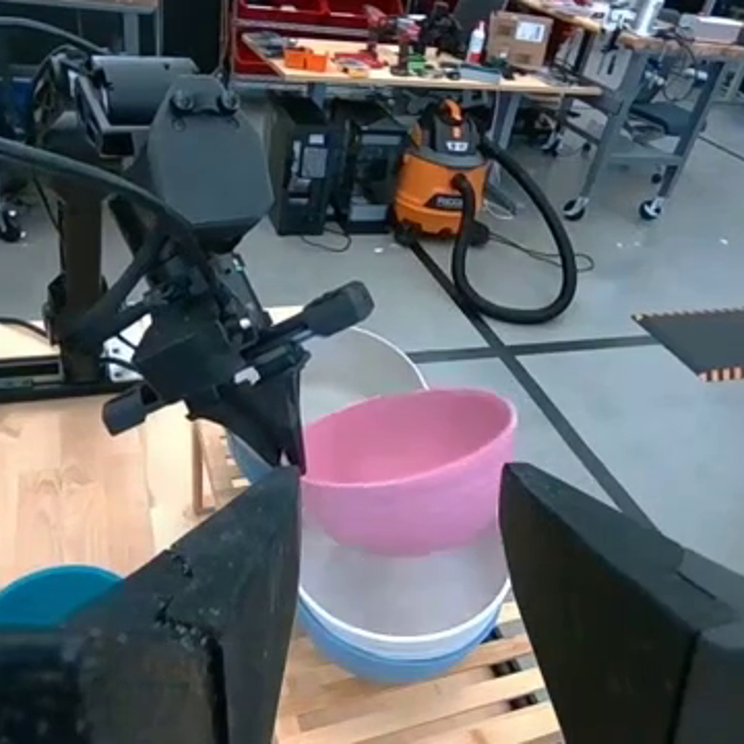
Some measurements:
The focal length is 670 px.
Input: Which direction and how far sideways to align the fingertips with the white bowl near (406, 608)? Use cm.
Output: 3.7 cm right.
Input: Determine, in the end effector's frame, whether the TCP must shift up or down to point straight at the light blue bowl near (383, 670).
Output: It's down.
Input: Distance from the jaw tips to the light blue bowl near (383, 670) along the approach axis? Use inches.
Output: Close to 8.2 in.
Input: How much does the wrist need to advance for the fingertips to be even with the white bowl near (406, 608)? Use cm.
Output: About 26.2 cm along the axis.
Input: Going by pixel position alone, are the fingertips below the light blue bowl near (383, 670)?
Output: No.
